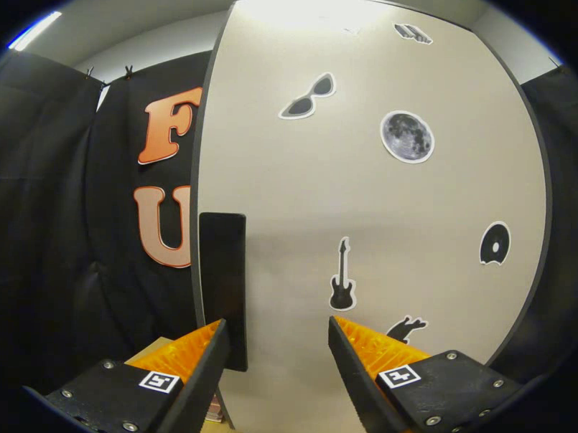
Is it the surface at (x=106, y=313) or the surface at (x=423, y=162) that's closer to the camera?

The surface at (x=423, y=162) is closer.

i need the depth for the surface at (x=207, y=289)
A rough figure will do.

15 cm, roughly.

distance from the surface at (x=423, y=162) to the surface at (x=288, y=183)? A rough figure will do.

~12 cm

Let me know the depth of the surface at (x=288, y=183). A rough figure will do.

18 cm from the camera.

